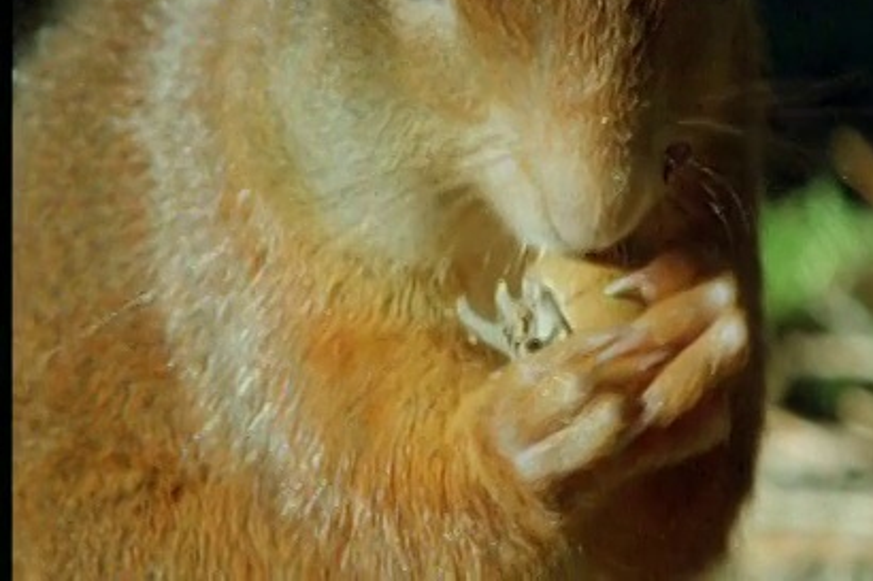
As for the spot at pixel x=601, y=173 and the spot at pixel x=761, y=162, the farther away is the spot at pixel x=761, y=162.
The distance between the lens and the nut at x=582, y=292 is 256 millimetres.
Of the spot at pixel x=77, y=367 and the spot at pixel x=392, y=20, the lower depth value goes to the spot at pixel x=392, y=20.
